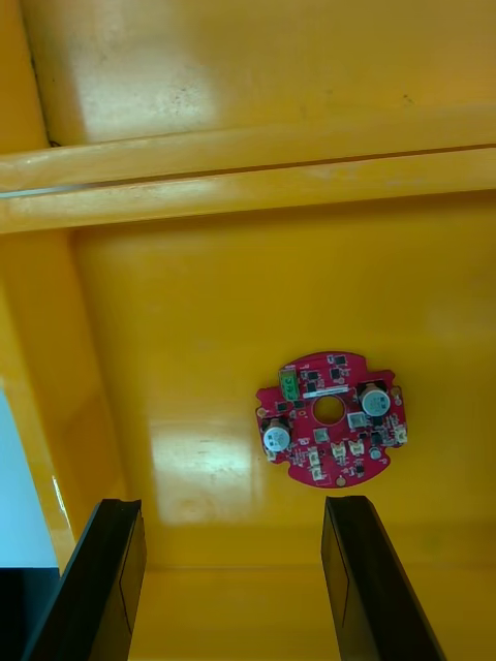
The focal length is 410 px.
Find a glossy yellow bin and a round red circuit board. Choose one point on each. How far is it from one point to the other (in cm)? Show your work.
Glossy yellow bin: at (196, 205), depth ≈ 16.9 cm
Round red circuit board: at (372, 411), depth ≈ 23.6 cm
Offset across the image ≈ 13.9 cm
Depth offset = 23.6 − 16.9 = 6.7 cm
Total distance = √(offset across the image² + depth offset²) = √(13.9² + 6.7²) = 15.4 cm
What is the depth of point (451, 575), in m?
0.293
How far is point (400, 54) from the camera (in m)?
0.200
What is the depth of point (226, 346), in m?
0.256
